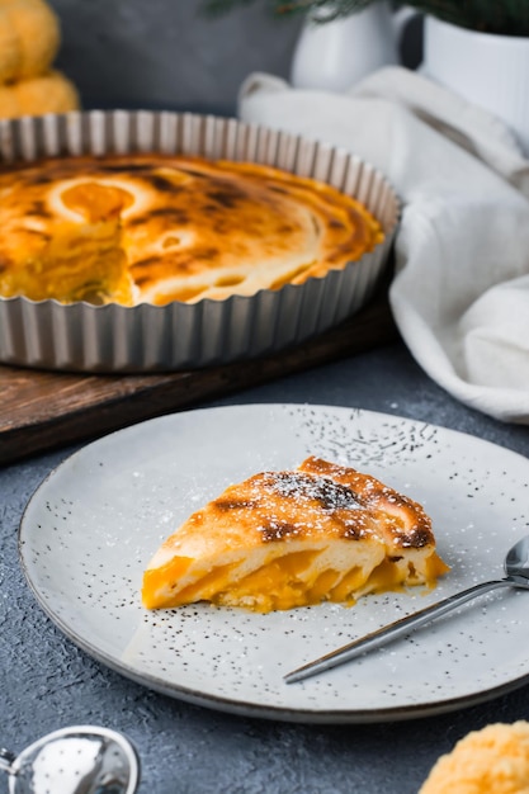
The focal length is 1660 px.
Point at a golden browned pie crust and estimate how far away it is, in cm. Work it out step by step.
Location: (294, 543)
Endpoints: (147, 566), (429, 525)
Size in pixels = sqrt((429 - 147)^2 + (566 - 525)^2) = 285 px
Real size ≈ 11.5 cm
Distance = focal length * real size / size in pixels = 1660 * 11.5 / 285 = 67.0 cm
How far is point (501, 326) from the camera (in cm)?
88.4
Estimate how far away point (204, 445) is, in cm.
77.0
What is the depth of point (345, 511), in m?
0.683
